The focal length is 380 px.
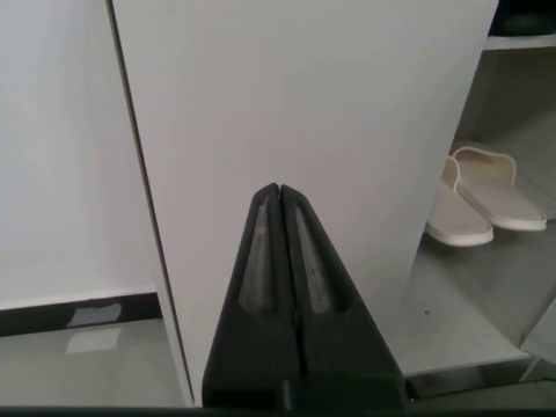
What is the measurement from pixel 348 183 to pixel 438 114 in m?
0.091

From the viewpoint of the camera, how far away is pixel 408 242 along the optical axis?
15.48 inches

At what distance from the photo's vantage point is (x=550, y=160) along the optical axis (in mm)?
517

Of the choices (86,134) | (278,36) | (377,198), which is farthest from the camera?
(86,134)

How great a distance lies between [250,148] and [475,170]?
375 millimetres

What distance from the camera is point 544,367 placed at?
26.06 inches

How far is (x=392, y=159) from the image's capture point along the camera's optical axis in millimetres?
334

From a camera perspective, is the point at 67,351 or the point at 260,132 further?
the point at 67,351

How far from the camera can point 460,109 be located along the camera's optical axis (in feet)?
1.046

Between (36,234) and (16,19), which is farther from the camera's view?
(36,234)

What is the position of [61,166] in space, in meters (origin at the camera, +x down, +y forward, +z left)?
(-0.063, 0.532, 0.318)

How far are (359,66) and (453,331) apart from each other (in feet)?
1.562

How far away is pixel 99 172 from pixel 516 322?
0.660 meters

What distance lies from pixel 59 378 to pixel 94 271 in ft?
0.640

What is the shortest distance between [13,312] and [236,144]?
0.632m

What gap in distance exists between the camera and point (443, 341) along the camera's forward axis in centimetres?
58.2

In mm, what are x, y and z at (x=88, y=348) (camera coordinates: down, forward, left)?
(261, 674, 354)

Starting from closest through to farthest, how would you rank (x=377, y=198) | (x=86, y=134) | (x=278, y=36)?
(x=278, y=36) → (x=377, y=198) → (x=86, y=134)

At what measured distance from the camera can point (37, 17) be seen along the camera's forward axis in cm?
42.5

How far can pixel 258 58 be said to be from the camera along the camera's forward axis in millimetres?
264

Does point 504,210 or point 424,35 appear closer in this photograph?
point 424,35

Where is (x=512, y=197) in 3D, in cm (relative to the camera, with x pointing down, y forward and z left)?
(-1.4, 49.5, -29.4)

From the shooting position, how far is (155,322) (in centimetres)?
72.4
